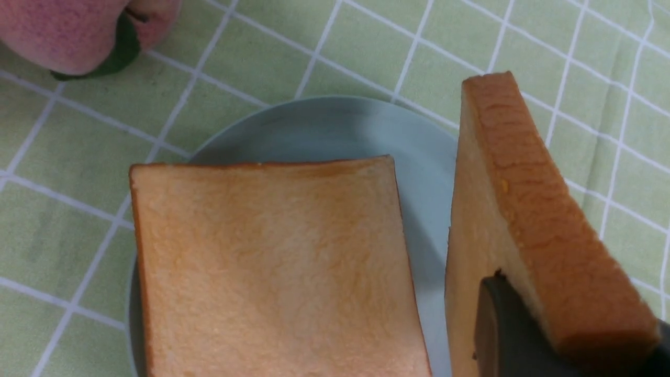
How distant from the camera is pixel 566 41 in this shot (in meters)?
0.308

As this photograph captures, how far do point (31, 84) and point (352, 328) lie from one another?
18.2cm

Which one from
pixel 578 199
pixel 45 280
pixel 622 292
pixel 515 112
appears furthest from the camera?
pixel 578 199

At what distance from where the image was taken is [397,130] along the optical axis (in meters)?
0.247

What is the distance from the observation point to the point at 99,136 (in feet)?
0.722

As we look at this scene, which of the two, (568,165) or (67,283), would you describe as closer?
(67,283)

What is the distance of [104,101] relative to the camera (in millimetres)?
224

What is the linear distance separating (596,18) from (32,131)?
1.111 ft

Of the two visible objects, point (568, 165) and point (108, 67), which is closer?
point (108, 67)

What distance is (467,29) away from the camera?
290 millimetres

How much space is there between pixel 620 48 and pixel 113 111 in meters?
0.314

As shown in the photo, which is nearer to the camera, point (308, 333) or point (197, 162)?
point (308, 333)

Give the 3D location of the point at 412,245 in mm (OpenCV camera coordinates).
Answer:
(35, 25, 242)

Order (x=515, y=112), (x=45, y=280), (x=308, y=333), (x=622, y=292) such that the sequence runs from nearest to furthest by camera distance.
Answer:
(x=622, y=292)
(x=515, y=112)
(x=308, y=333)
(x=45, y=280)

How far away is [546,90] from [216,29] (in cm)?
19.8

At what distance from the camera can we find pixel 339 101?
9.36 inches

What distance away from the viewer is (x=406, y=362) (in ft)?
0.631

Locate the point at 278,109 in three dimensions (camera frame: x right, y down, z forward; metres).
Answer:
(-0.031, -0.041, 0.224)

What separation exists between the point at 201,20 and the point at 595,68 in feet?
0.803

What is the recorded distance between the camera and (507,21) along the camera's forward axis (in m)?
0.299

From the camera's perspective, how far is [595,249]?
3.25 inches

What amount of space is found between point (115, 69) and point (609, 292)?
0.208m

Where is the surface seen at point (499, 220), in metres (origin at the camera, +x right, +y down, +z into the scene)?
(0.032, 0.005, 0.098)
